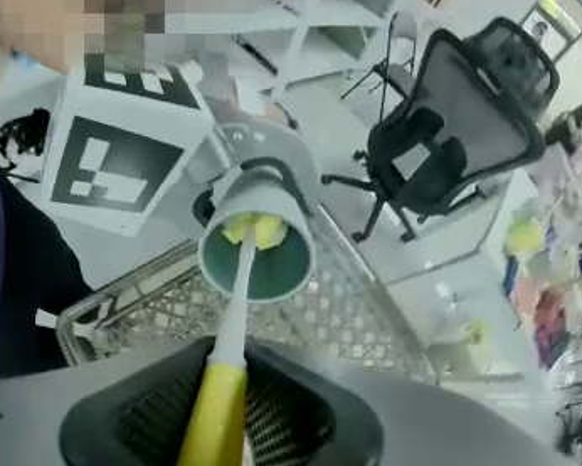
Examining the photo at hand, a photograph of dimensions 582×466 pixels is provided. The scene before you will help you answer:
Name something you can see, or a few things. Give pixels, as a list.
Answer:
- yellow-handled brush [206,451]

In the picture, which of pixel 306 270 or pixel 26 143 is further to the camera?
pixel 26 143

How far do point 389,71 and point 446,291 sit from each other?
149.1 cm

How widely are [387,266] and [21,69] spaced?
6.606 feet

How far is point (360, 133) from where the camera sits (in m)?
1.821

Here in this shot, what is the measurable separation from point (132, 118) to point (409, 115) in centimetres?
114.7

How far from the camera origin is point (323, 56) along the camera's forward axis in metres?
1.782

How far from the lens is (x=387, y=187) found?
1.132 m

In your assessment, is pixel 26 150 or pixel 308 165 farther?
pixel 26 150

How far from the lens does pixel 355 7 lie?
5.102 ft

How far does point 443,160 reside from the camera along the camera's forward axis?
3.022 ft

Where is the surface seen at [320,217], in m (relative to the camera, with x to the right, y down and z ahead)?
(0.068, -0.034, 0.587)

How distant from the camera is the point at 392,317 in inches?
22.96

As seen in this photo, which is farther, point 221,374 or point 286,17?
point 286,17

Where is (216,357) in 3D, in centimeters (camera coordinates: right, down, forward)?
(-2.6, 4.7, 8.8)

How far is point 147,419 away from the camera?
0.058 meters

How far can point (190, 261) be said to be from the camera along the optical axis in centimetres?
47.6

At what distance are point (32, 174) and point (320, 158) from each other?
5.360 feet
